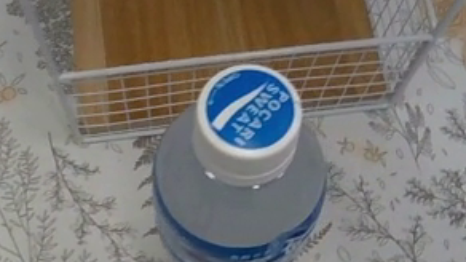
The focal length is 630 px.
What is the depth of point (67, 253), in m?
0.378
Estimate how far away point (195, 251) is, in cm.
22.2
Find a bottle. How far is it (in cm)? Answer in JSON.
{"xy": [240, 170], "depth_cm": 17.6}
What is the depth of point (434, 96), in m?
0.394
